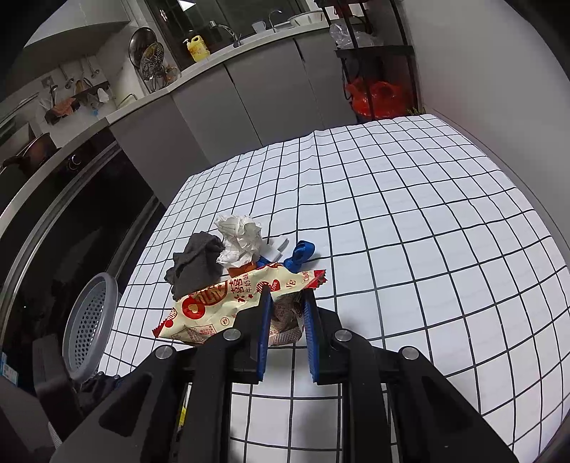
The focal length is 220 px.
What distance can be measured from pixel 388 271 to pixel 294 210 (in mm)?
156

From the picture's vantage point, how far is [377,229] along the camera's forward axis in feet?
0.76

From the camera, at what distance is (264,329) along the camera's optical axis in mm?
83

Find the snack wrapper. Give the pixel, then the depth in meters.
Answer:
[228, 303], 0.132 meters

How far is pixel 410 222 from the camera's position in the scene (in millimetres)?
221

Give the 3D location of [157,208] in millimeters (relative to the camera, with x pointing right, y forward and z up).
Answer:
(-540, 794, 144)

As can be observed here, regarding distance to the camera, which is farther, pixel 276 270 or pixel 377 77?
pixel 377 77

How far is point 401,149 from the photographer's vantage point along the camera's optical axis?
32.0cm

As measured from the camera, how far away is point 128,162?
2.123 feet

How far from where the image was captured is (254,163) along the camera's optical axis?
456mm

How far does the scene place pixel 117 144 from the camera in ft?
1.91

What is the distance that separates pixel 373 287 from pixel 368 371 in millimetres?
144

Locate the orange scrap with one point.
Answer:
(242, 269)

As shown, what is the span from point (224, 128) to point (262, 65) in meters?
0.41

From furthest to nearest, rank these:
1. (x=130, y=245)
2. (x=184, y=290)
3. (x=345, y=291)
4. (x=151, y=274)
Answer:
(x=130, y=245) > (x=151, y=274) > (x=184, y=290) > (x=345, y=291)

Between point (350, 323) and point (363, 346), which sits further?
point (350, 323)

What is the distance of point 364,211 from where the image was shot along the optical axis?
259mm

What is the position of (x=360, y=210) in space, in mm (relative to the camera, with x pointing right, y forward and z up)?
(92, 261, 40)

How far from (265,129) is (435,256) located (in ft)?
3.57
